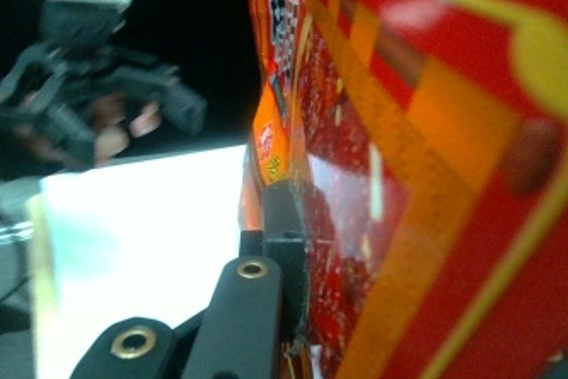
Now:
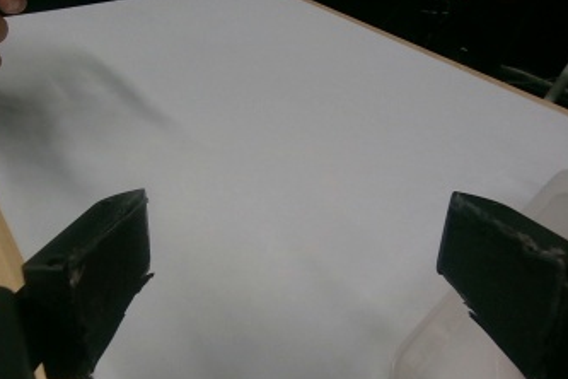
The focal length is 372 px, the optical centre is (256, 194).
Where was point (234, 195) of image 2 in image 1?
hidden
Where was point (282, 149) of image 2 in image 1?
hidden
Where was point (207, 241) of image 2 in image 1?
out of view
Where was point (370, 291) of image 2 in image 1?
out of view
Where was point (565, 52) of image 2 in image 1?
out of view
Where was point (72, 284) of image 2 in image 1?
on the gripper
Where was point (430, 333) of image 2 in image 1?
out of view
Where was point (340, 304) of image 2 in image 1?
out of view
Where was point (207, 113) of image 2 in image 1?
hidden
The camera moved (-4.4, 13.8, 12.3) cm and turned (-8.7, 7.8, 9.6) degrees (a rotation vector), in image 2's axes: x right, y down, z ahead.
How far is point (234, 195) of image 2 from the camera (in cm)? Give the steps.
Same point in image 1: hidden, so can't triangulate
Estimated depth ≈ 28.1 cm
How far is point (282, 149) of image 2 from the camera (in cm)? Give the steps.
Same point in image 1: hidden, so can't triangulate
Estimated depth ≈ 32.5 cm
